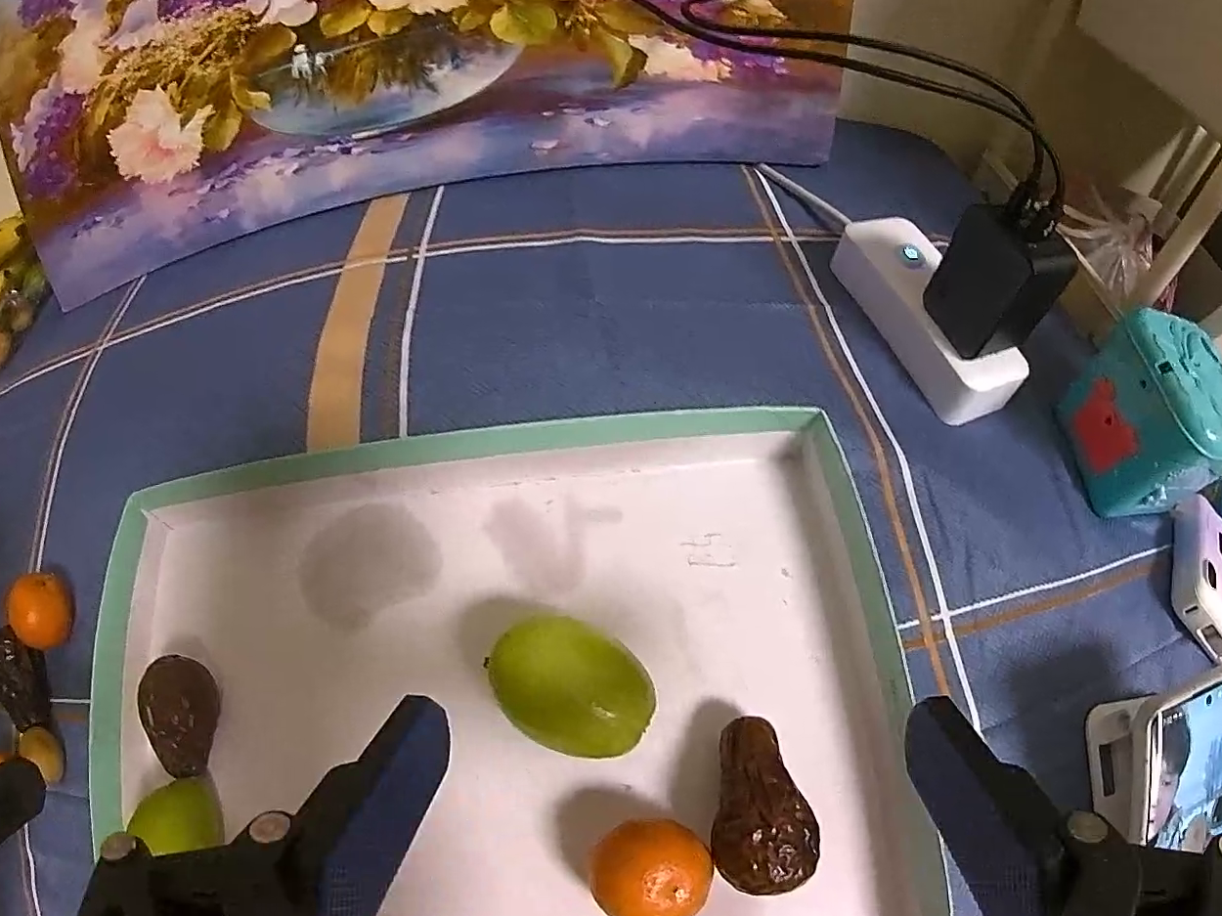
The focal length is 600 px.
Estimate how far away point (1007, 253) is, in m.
0.19
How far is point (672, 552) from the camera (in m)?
0.21
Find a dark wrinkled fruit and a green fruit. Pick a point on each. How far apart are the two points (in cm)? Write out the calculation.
Dark wrinkled fruit: at (764, 842), depth: about 14.8 cm
Green fruit: at (564, 683), depth: about 15.8 cm
Gap in the image plane: about 7.0 cm
Depth gap = 15.8 - 14.8 = 1.0 cm
Straight-line distance = sqrt(gap in the image plane^2 + depth gap^2) = sqrt(7.0^2 + 1.0^2) = 7.1 cm
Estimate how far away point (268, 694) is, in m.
0.18
